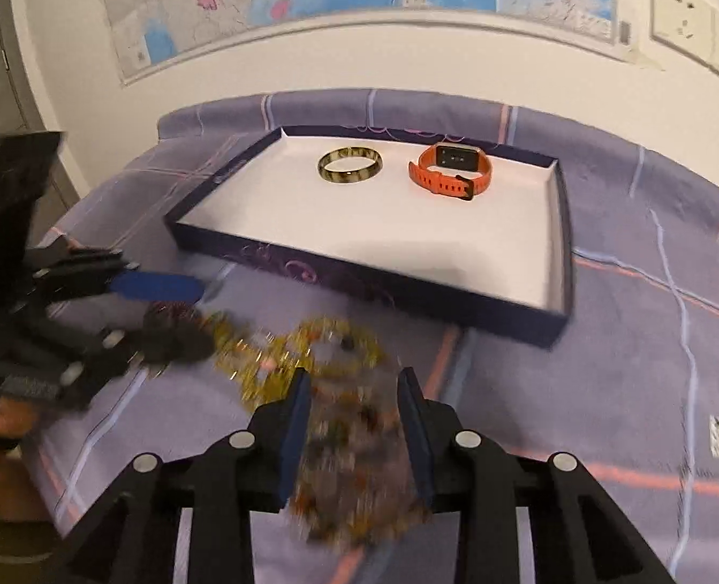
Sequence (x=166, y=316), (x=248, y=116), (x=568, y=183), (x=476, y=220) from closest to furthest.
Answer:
(x=166, y=316), (x=476, y=220), (x=568, y=183), (x=248, y=116)

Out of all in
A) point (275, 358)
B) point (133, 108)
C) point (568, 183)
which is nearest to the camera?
point (275, 358)

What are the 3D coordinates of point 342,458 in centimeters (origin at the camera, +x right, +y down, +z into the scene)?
(-0.7, 7.1, 12.8)

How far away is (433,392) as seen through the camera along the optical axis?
0.507ft

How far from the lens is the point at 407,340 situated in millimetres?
177

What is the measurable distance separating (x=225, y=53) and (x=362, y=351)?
0.52 meters

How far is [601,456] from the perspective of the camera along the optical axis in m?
0.11

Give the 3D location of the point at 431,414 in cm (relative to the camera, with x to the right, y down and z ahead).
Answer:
(2.1, 3.6, 9.0)

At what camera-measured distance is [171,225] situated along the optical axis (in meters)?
0.23

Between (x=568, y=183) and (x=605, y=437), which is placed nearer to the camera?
(x=605, y=437)

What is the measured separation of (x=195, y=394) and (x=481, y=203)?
0.815 feet

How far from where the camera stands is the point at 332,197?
273mm

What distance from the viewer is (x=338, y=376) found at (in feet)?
0.55

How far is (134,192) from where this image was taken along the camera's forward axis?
351 mm

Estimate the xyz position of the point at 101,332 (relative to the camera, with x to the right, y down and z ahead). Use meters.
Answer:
(-0.109, 0.017, 0.107)

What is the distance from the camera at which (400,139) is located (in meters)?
0.30

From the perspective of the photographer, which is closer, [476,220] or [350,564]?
[350,564]

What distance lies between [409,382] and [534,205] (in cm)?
21.5

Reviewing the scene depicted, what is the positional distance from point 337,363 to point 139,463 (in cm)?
12.0

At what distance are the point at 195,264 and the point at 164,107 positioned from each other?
1.832ft

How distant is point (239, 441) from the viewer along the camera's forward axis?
74mm

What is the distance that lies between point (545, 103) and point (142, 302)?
449 mm

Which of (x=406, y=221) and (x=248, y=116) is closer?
(x=406, y=221)
